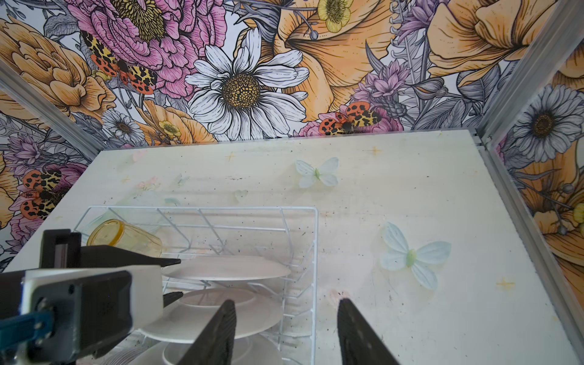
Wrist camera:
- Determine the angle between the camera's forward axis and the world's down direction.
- approximately 39°
